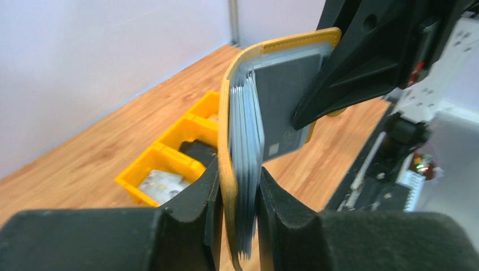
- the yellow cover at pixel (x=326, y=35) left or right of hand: right
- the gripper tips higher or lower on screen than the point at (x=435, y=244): higher
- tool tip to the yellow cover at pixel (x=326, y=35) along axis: 6 cm
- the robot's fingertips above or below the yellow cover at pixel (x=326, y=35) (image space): below
